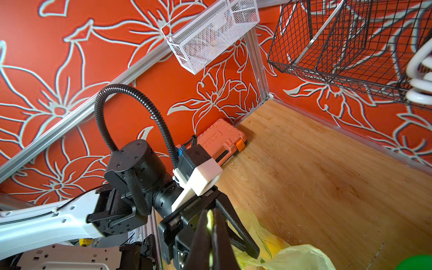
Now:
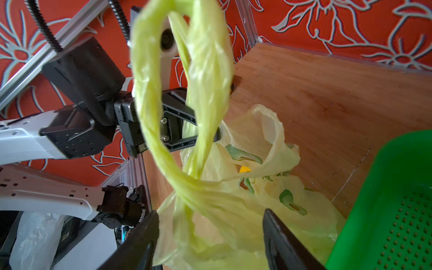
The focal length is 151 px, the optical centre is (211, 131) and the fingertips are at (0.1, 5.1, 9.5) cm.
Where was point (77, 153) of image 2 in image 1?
[115, 233]
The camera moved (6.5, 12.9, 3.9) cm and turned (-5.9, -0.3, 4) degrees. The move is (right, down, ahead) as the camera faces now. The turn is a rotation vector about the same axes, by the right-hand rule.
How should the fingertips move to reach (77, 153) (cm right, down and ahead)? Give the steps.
Match in image 1: (115, 233)
Lens distortion: small, but non-square pixels can throw off triangulation
Estimated depth ≈ 24.4 cm
Right of the camera ≈ -21.6 cm
Down from the camera ≈ 3.2 cm
Offset = (right, down, depth) - fingertips = (-21.6, 3.2, 24.4) - (0.1, 5.1, 9.5) = (-21.7, -1.9, 14.9) cm
Between the fingers? no
